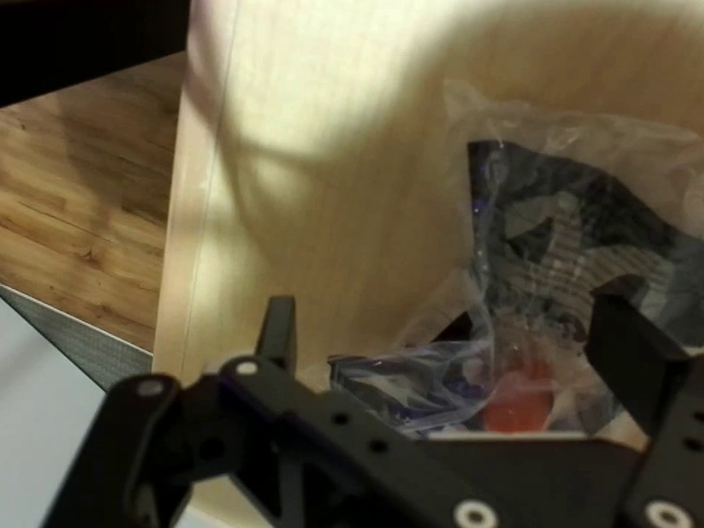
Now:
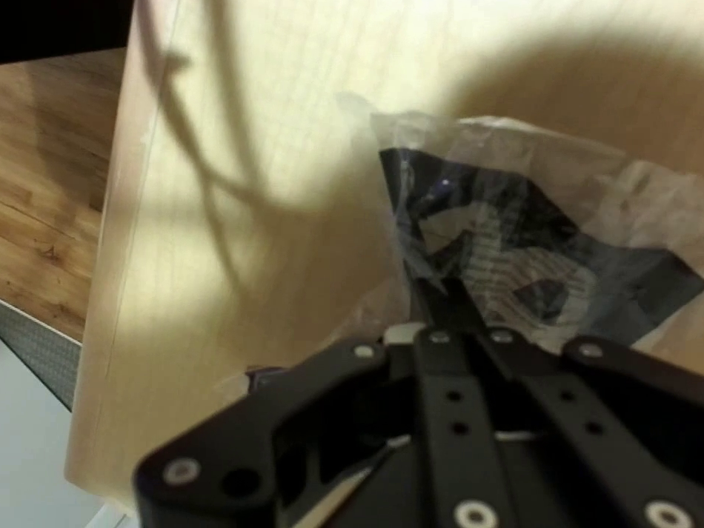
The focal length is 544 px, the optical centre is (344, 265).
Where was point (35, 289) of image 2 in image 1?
[77, 292]
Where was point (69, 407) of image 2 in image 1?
hidden
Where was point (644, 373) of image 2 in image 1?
on the gripper
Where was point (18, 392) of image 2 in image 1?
[70, 390]
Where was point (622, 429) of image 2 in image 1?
on the gripper
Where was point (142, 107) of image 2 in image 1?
[198, 156]
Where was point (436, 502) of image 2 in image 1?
on the gripper
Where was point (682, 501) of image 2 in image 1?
on the gripper
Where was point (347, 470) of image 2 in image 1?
on the gripper
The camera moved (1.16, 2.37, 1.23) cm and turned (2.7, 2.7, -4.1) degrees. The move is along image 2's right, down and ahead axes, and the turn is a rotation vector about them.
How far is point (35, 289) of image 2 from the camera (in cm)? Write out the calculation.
Same point in image 1: (77, 292)
Lens distortion: small
Without the rotation = (77, 292) rotated by (-2.7, -2.7, 4.1) degrees = (41, 298)
Shift in y = 298 - 289 = 9 px, too small to triangulate
Estimated depth: about 145.6 cm
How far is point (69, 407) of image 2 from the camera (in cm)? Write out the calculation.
Same point in image 1: hidden, so can't triangulate
Estimated depth: about 164.3 cm
